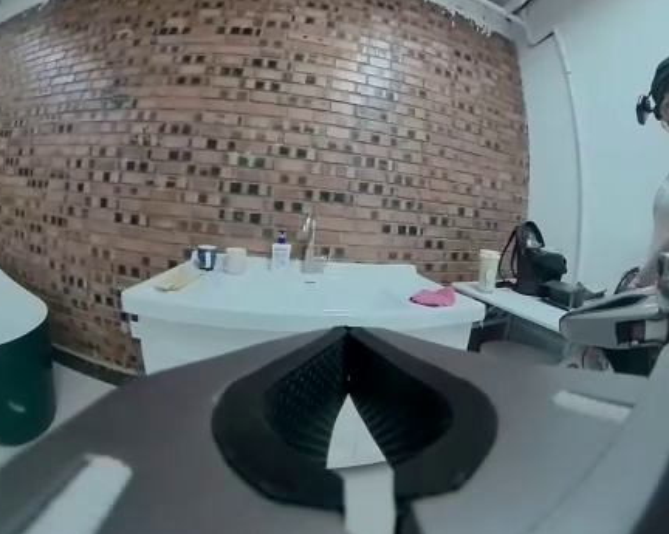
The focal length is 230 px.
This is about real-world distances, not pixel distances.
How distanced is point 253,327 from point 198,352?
16.3 centimetres

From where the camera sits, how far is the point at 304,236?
99.0cm

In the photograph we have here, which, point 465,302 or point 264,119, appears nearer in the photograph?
point 465,302

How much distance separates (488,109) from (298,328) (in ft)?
4.809

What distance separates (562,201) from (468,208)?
733 mm

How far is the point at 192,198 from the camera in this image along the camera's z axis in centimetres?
89.5

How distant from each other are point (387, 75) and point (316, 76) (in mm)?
353

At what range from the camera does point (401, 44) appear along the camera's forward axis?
0.825 metres

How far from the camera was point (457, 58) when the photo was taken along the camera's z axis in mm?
877

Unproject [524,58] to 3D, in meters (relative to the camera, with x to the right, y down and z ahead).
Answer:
(1.401, -1.460, 0.952)

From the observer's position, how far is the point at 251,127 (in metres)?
0.851

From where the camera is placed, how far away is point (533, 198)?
1.228m

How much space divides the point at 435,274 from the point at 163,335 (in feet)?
3.654

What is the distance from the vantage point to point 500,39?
2.852ft

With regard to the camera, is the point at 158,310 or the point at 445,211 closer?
the point at 158,310

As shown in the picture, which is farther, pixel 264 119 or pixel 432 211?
pixel 432 211

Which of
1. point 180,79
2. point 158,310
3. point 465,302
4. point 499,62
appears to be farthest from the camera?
point 499,62

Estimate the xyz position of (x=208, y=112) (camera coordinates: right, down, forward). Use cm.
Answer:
(-56.8, -64.5, 80.9)

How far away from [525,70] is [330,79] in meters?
1.531

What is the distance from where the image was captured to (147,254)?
0.929 metres

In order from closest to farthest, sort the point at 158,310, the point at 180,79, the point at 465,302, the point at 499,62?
the point at 158,310
the point at 465,302
the point at 180,79
the point at 499,62

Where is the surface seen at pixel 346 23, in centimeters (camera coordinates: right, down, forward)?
(3.8, -118.2, 76.5)

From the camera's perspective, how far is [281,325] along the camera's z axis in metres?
0.541
